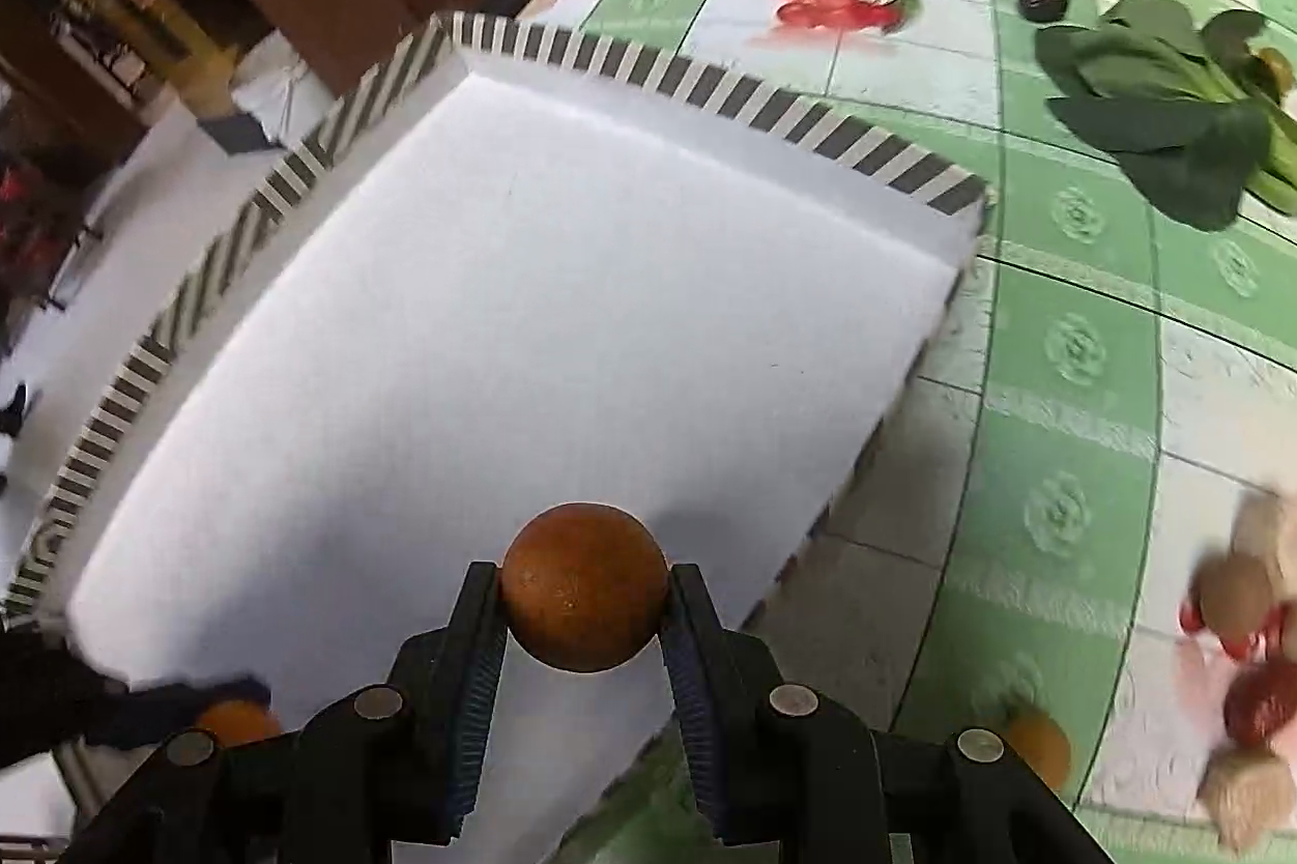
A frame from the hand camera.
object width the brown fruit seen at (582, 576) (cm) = 2.9
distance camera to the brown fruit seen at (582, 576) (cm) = 10.5
